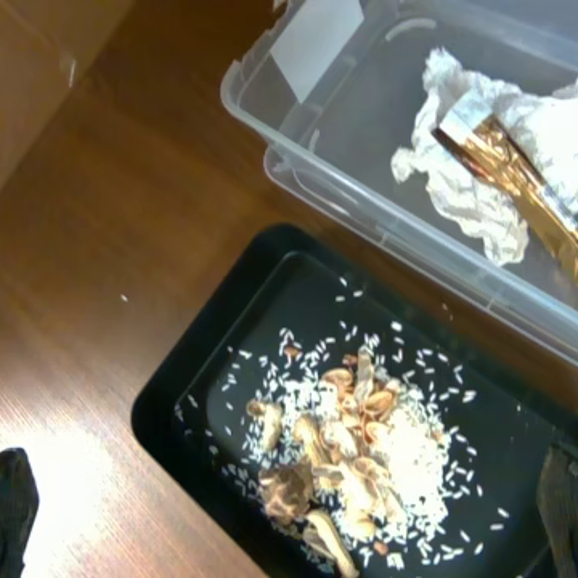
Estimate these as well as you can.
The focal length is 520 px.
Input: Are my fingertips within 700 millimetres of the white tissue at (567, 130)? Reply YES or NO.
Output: YES
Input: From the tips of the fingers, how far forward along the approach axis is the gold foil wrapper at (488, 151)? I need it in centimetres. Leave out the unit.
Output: 25.8
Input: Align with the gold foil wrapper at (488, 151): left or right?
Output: right
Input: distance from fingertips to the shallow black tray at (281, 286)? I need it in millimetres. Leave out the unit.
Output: 305
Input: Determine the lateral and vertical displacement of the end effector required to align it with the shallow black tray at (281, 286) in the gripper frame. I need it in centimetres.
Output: left 0.8, down 10.0
